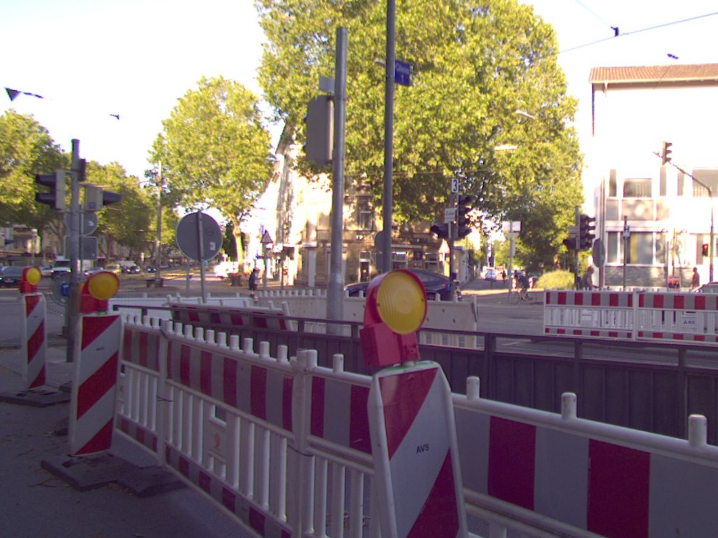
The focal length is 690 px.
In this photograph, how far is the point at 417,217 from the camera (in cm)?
4301

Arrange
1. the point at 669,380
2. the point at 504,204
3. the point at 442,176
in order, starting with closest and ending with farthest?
1. the point at 669,380
2. the point at 442,176
3. the point at 504,204

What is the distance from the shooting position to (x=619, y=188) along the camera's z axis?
122ft

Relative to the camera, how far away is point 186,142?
6471cm

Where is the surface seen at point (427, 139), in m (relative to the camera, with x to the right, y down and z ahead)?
(3.58, -6.54, 35.37)

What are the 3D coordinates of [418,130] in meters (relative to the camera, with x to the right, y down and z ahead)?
(3.19, -7.03, 35.73)

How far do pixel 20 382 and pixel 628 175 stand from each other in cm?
3435

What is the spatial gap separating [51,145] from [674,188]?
65.3 meters

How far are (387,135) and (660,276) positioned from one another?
115 feet

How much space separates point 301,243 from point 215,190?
12427 mm

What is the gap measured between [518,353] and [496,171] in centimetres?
3259

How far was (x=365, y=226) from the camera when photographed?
55.7 metres

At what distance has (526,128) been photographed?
44633 millimetres

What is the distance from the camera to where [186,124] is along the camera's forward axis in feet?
236

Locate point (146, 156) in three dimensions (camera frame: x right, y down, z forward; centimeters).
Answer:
(-1977, -1043, 6900)

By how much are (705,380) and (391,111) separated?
6237 millimetres

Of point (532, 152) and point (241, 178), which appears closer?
point (532, 152)

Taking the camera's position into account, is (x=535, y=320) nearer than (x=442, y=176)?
Yes

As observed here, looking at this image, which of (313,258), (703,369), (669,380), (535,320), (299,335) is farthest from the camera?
(313,258)

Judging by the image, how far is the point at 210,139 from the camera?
6224 centimetres

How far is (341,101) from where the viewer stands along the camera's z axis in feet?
20.7

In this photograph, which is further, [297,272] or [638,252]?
[297,272]

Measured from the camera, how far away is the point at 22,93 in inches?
729
